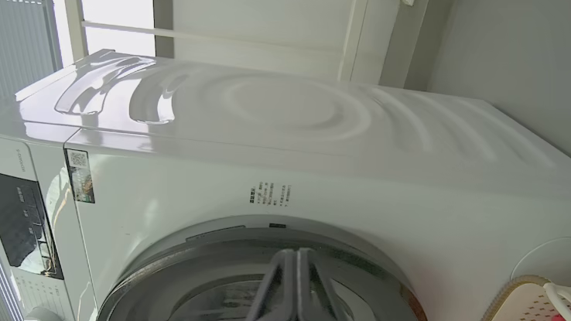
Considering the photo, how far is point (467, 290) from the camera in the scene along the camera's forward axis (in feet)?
1.573

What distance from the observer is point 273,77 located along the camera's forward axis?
2.236 ft

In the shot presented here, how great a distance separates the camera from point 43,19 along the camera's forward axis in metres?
1.437

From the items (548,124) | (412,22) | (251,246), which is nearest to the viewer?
(251,246)

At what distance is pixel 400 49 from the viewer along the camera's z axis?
111.9cm

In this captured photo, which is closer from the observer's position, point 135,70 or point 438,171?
point 438,171

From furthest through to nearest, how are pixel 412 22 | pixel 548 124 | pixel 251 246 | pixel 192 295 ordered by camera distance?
pixel 412 22
pixel 548 124
pixel 192 295
pixel 251 246

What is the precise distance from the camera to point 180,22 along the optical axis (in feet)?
3.767

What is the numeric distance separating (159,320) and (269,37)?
2.944 feet

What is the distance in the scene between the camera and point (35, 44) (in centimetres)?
146.4

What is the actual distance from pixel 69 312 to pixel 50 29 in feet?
4.271

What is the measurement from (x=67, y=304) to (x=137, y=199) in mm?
222

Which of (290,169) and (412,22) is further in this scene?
(412,22)

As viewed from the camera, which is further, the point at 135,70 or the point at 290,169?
the point at 135,70

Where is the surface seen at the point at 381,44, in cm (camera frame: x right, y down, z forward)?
(28.4, -34.3, 116.9)

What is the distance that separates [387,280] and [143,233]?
0.288 meters

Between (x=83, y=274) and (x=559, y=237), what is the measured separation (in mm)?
593

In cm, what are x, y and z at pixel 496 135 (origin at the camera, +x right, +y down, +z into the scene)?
(30.3, -3.5, 55.3)

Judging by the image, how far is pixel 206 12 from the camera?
1136 millimetres

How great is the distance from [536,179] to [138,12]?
1.105m

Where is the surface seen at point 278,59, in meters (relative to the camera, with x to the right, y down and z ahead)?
(-0.022, -0.303, 1.190)

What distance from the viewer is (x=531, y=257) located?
0.455 m

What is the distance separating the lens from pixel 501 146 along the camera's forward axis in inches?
20.31
